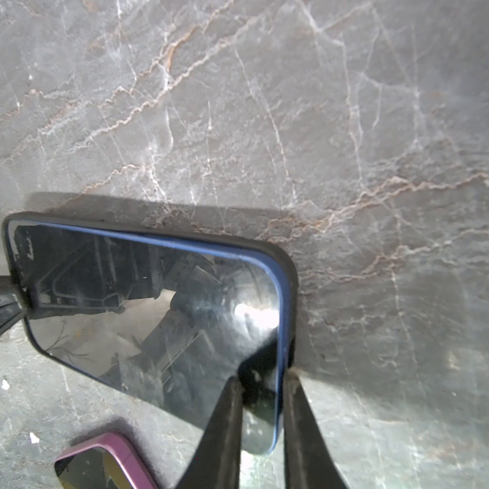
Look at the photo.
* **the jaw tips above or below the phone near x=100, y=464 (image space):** above
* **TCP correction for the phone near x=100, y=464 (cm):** left by 8.6, down by 8.3
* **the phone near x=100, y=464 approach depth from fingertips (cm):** 2.0
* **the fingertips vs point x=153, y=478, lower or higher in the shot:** higher
